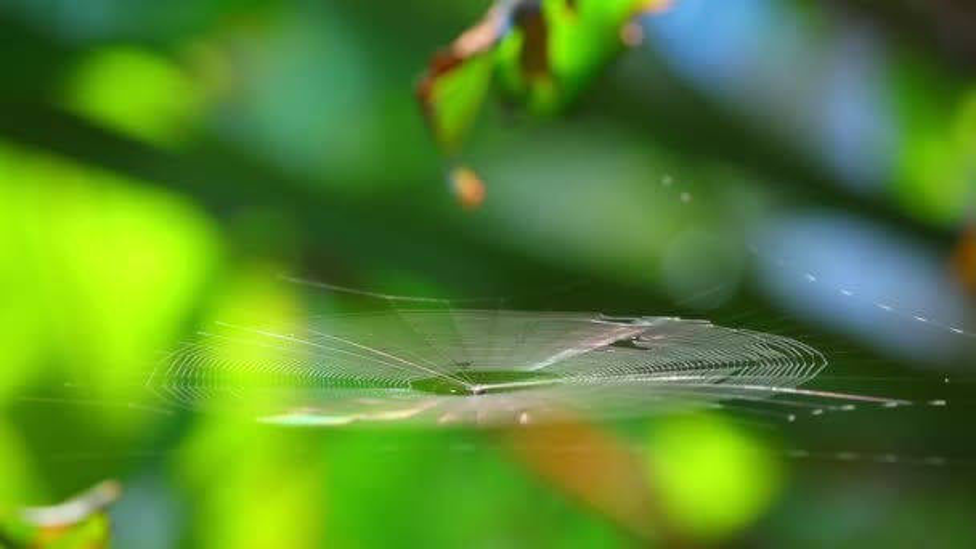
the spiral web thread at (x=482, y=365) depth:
0.435 metres.
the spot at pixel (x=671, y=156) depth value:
0.427 metres.
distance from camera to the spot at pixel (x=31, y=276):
0.432 metres.
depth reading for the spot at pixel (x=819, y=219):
0.434 metres.
